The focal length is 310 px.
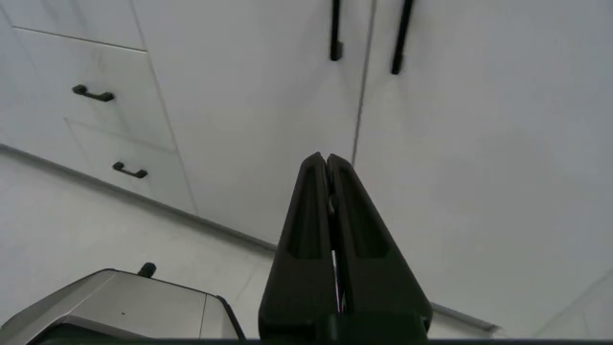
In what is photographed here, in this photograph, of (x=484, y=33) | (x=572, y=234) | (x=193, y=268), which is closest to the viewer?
(x=484, y=33)

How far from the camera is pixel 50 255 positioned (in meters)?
0.85

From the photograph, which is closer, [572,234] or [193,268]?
[572,234]

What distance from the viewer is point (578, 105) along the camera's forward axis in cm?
34.0

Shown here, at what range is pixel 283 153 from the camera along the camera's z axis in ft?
1.88

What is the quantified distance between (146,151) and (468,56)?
0.69 metres

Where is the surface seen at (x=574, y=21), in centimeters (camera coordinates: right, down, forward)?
(25.8, -14.7, 30.0)

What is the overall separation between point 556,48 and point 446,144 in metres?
0.15

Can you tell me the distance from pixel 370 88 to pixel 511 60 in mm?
158

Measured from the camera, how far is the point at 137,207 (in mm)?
974

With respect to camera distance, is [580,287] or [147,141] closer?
[580,287]

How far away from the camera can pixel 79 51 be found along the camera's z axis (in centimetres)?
61.2

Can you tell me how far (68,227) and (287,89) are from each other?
859mm

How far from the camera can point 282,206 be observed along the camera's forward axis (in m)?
0.67

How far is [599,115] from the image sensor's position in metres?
0.34

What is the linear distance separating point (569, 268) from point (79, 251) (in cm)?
110.1

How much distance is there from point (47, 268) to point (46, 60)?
531 millimetres

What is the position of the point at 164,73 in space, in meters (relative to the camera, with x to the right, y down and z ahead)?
(-0.256, -0.180, 0.556)

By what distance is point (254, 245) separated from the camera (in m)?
0.87

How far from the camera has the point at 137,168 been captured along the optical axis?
79.7 cm

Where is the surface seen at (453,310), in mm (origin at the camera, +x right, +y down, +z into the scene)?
(320, 299, 681)

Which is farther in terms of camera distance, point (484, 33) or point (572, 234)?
point (572, 234)

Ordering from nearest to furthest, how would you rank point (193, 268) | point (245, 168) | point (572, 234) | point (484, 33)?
point (484, 33), point (572, 234), point (245, 168), point (193, 268)
